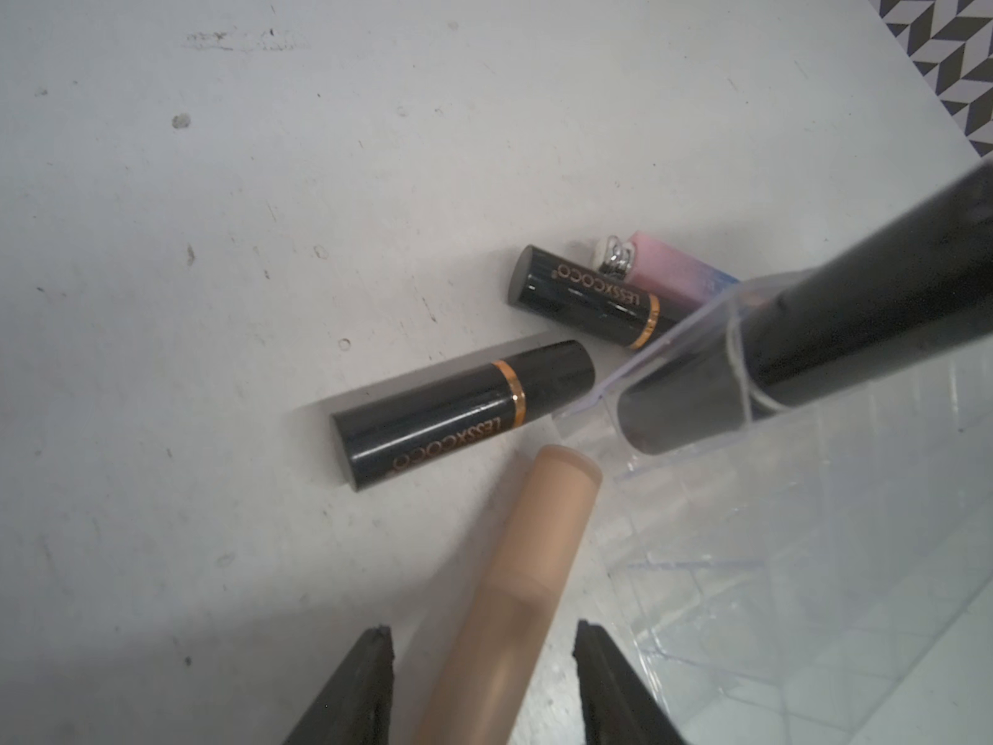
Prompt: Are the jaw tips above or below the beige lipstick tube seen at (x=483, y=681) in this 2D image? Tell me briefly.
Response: In the 2D image, the jaw tips are above the beige lipstick tube seen at (x=483, y=681).

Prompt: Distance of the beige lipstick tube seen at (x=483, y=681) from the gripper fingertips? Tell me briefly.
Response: Estimated at 14 mm.

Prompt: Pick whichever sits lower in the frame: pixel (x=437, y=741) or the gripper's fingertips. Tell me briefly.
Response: Pixel (x=437, y=741) is lower in the frame.

